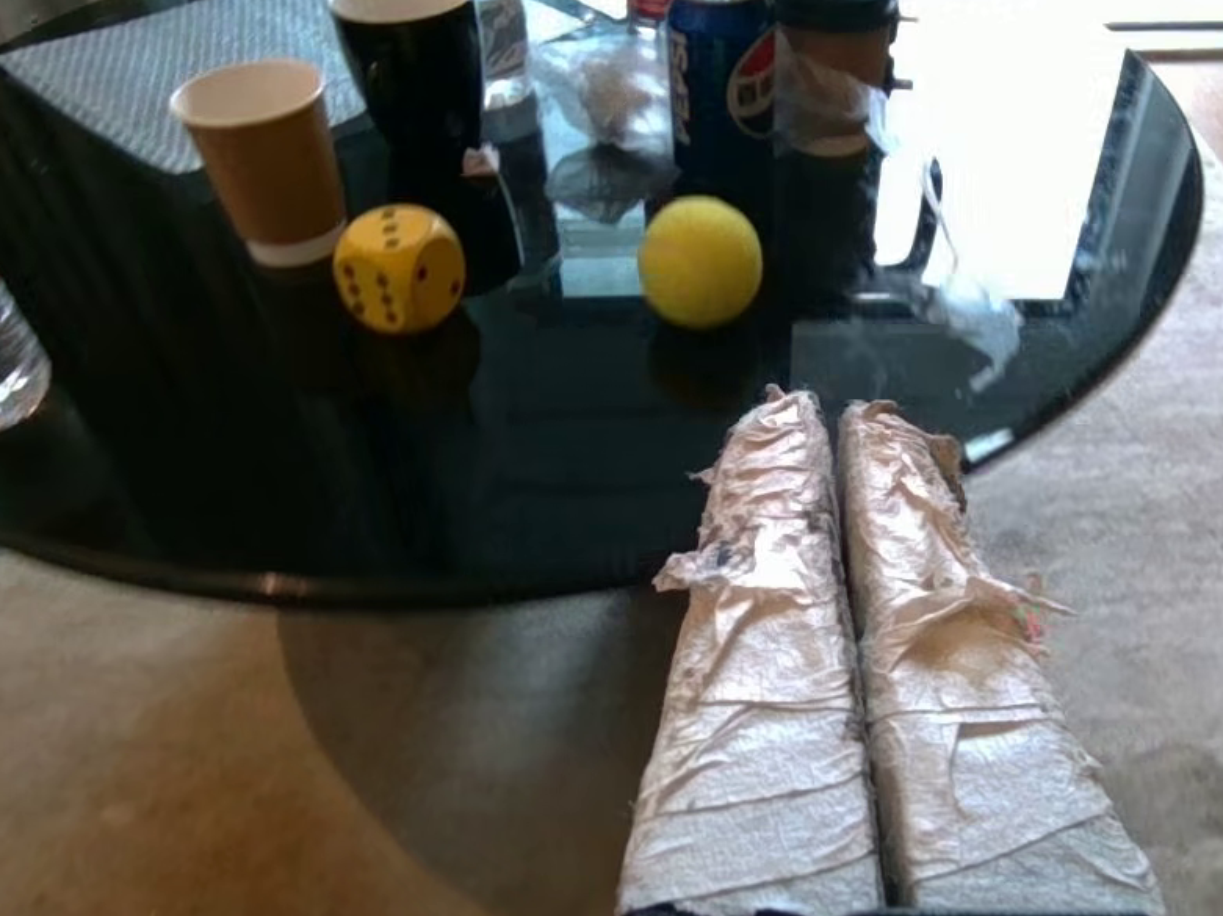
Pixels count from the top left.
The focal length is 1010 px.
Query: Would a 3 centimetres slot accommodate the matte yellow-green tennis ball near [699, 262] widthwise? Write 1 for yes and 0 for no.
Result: 0
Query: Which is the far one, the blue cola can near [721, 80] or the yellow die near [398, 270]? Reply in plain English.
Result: The blue cola can is the more distant one.
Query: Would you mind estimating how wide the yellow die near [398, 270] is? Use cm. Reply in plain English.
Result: 6.9 centimetres wide.
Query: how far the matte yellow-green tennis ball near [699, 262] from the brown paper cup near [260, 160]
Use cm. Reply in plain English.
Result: Around 25.4 centimetres, point to point.
